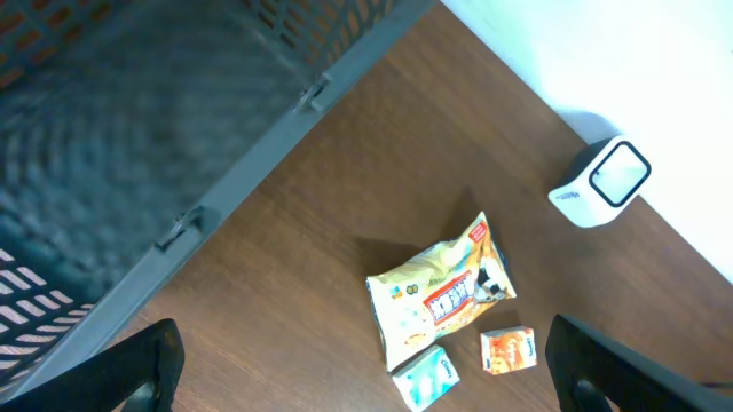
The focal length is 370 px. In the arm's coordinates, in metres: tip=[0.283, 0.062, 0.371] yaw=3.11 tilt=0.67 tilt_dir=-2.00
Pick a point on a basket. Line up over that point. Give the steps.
Basket: pixel (166, 93)
Where the gripper would land: (273, 280)
Error right in the image ≈ -0.133 m
Error up in the image ≈ 0.211 m
Image right, in the arm's axes = (cos(yaw), sin(yaw)) = (cos(3.11), sin(3.11)) = (-1.000, 0.032)
Image up, in the arm's axes = (-sin(yaw), cos(yaw)) = (-0.032, -1.000)
Move = error right * image right + error up * image up = -0.133 * (-1.000, 0.032) + 0.211 * (-0.032, -1.000) = (0.126, -0.215) m
Goal = tip + move = (0.283, 0.062) + (0.126, -0.215) = (0.409, -0.153) m
Distance to move = sqrt(0.126^2 + (-0.215)^2) = 0.249 m
Already lined up (within 0.02 m)? 0.249 >= 0.02, so no
